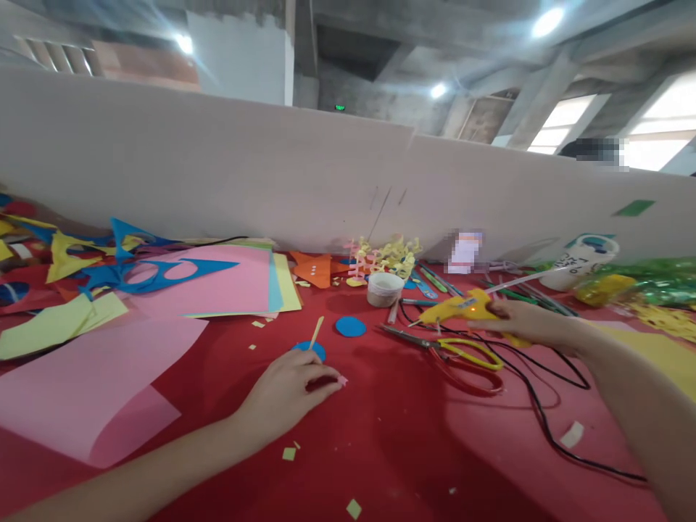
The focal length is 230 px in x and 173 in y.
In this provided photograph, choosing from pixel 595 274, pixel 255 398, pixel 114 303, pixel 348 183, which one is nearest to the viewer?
pixel 255 398

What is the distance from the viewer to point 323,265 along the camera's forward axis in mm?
561

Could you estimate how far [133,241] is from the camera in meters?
0.518

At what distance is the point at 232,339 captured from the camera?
348mm

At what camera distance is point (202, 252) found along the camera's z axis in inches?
18.96

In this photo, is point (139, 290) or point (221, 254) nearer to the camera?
point (139, 290)

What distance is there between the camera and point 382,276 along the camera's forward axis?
470mm

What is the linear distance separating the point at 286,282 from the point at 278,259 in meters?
0.096

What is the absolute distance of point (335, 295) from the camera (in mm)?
491

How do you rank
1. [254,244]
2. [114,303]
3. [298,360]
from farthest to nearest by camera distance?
[254,244]
[114,303]
[298,360]

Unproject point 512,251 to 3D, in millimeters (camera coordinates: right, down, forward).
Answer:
(518, -38, 730)

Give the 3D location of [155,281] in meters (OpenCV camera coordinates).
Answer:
(-0.340, 0.049, 0.397)

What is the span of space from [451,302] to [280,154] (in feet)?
1.518

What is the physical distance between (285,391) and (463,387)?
246 millimetres

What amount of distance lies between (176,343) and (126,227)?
329 millimetres

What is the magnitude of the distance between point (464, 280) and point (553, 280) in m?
0.255

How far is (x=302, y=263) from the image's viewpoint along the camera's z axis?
0.574 meters

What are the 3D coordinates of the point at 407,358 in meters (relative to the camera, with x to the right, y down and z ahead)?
(0.092, 0.200, 0.354)

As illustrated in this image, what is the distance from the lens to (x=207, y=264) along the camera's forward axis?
1.479 feet

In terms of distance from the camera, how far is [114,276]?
1.318 feet

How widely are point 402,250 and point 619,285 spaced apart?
1.796 feet

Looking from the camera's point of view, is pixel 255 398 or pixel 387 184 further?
pixel 387 184
